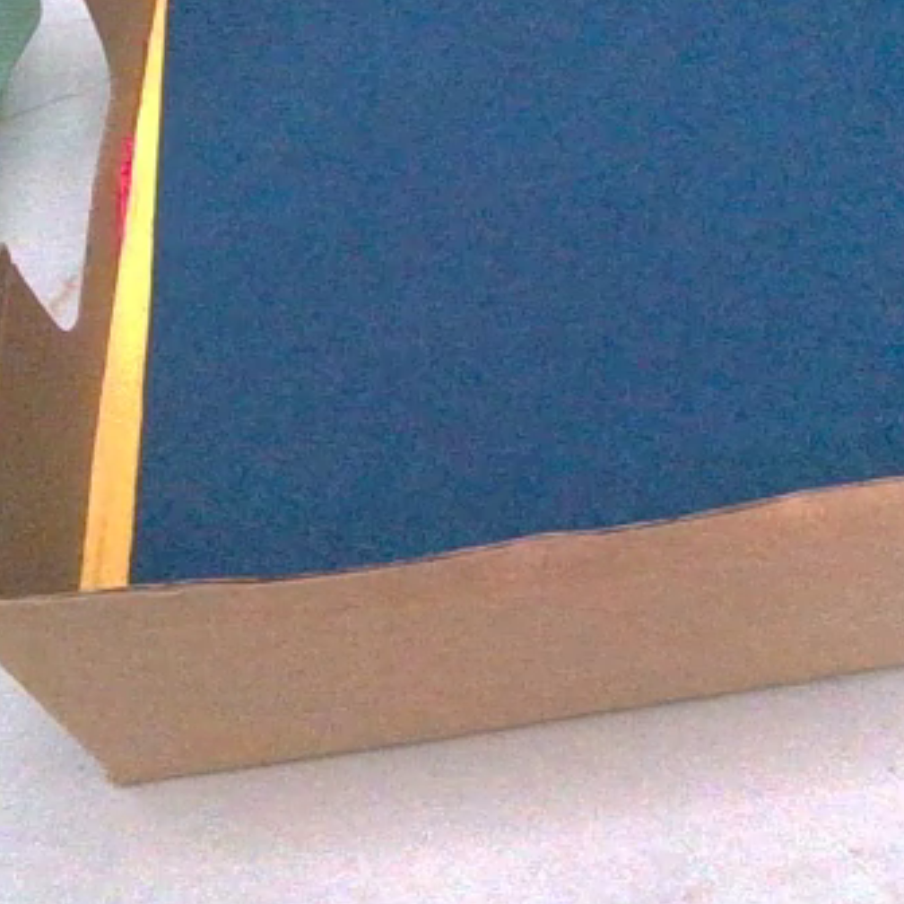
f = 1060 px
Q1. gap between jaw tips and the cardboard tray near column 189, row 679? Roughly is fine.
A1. Estimated at 5 cm.

